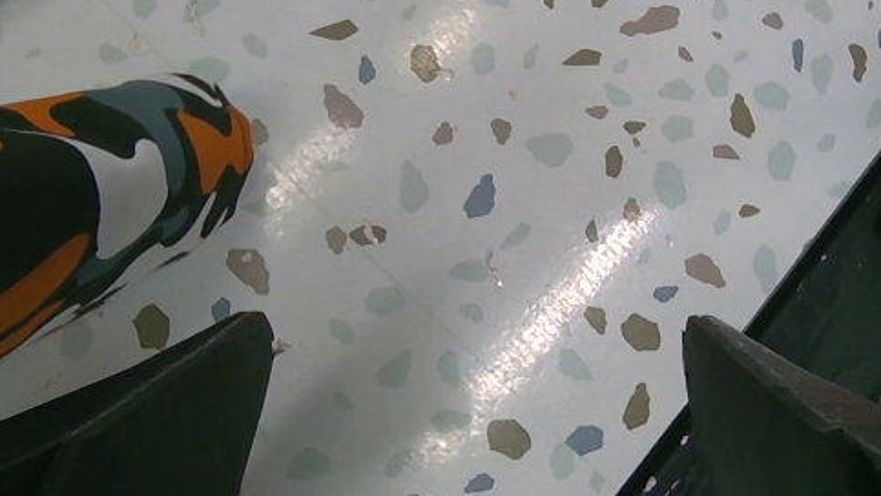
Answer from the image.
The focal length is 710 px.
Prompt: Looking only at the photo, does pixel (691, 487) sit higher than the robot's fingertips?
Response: No

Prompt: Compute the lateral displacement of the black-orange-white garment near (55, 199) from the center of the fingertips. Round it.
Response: Left: 8 cm

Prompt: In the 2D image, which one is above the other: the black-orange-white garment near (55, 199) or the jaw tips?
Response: The black-orange-white garment near (55, 199)

